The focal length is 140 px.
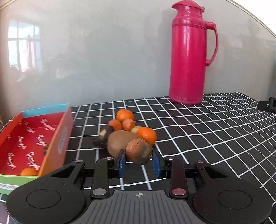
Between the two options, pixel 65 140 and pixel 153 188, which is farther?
pixel 65 140

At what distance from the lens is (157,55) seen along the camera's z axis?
0.491 m

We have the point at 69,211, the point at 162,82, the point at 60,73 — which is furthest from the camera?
the point at 162,82

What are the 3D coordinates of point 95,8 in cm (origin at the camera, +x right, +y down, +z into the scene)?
(-15.1, -37.8, 36.6)

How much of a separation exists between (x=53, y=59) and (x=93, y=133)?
13.40 inches

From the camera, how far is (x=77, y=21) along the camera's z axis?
371 mm

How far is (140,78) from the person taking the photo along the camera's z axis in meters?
0.514

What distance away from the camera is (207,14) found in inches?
17.31

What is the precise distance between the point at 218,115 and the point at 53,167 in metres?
0.449

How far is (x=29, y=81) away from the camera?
0.407 meters

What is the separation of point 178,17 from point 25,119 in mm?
580

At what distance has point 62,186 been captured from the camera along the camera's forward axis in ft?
0.185

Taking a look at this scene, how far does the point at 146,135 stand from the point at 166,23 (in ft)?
1.464

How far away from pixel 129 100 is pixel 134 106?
0.055 m

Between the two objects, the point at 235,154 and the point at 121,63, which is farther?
the point at 121,63

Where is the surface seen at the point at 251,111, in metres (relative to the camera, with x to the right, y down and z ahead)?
(0.464, -0.012, 0.414)

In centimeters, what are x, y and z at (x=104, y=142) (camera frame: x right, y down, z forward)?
(-6.2, 5.5, 24.0)

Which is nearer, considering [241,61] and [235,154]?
[235,154]

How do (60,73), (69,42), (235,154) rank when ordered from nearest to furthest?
(235,154), (69,42), (60,73)

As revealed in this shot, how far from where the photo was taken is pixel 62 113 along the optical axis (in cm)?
32.4

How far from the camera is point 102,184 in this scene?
0.066 meters

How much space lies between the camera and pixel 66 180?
6.3cm

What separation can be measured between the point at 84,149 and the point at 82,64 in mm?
330
